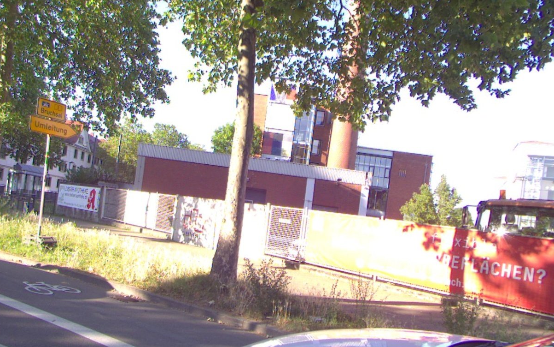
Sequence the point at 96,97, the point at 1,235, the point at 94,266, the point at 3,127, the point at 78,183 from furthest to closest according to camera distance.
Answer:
1. the point at 78,183
2. the point at 96,97
3. the point at 3,127
4. the point at 1,235
5. the point at 94,266

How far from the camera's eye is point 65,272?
8.36m

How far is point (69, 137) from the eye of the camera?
11.0 meters

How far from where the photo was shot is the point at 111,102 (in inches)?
762

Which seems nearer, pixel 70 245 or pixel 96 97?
pixel 70 245

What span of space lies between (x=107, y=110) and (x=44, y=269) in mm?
11142

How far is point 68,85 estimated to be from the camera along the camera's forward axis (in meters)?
19.1

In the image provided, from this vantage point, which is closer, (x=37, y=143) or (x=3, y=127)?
(x=3, y=127)

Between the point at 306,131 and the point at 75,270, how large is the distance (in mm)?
56451

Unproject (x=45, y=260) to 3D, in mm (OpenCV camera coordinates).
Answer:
(-4762, 1713, 8944)

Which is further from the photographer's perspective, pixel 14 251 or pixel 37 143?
pixel 37 143

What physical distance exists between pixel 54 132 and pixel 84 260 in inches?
125

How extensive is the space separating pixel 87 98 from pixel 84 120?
1595mm

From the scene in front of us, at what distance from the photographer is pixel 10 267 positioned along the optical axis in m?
8.19

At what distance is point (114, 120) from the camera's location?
61.2 feet

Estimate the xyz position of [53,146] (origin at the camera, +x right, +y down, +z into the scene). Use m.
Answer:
(-28.13, -3.25, 55.86)

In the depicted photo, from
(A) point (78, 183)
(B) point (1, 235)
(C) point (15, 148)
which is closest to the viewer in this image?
(B) point (1, 235)

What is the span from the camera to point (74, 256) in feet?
28.7

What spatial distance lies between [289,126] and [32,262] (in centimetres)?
4718

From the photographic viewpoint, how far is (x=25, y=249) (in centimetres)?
964

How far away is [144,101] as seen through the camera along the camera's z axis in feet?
60.1

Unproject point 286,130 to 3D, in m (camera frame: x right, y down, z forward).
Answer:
(0.99, -4.88, 55.06)

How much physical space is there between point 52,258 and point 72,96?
14.0 metres
